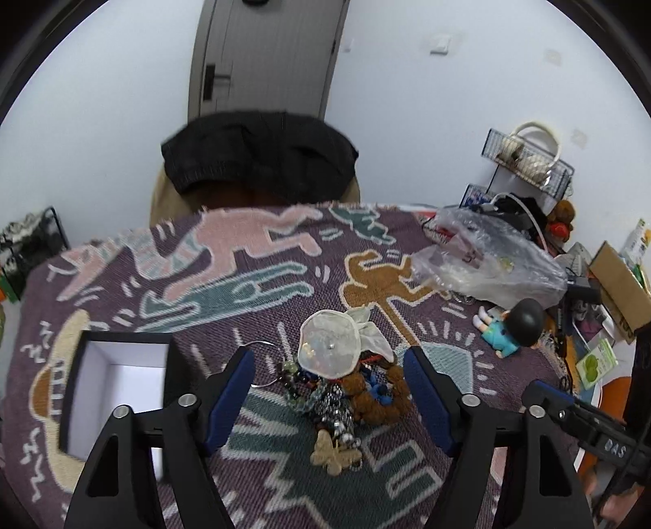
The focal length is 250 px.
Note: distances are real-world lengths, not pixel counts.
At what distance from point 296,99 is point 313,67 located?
256 mm

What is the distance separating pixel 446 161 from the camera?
810mm

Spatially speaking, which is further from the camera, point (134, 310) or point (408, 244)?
point (408, 244)

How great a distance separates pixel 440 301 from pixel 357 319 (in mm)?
172

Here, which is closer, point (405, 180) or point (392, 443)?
point (392, 443)

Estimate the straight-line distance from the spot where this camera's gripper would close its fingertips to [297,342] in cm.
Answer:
13.0

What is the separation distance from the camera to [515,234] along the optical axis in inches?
13.14

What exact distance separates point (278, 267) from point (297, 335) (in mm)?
109

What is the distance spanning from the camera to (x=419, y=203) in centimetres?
99.2

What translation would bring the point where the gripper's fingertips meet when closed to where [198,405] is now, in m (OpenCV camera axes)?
(-0.042, 0.005, -0.063)

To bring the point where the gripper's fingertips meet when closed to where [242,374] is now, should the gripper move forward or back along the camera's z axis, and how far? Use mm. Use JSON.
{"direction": "back", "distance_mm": 37}

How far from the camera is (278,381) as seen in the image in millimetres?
217

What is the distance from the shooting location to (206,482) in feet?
0.133

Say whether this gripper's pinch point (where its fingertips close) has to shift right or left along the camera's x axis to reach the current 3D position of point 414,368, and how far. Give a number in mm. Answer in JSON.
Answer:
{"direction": "right", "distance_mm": 38}

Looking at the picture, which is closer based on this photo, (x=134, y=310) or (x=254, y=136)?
(x=134, y=310)

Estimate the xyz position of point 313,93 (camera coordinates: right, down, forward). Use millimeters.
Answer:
(-96, -1232, 1286)

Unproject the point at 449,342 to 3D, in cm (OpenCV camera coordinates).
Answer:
(15.5, 7.5, 28.6)

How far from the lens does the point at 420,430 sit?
199mm

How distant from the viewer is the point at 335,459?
0.168 meters

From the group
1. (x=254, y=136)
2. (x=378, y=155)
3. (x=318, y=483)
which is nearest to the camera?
(x=318, y=483)

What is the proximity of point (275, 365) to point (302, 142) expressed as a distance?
0.499 meters

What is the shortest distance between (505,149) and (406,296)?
589mm

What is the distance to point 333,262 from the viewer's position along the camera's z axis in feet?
1.185

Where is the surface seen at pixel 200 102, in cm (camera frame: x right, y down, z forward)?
(-72.0, -102.4, 100.8)

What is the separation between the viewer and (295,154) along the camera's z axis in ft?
1.701

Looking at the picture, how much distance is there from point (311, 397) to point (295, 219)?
0.962 feet

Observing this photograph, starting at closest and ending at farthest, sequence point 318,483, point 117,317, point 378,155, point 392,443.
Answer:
point 318,483 < point 392,443 < point 117,317 < point 378,155
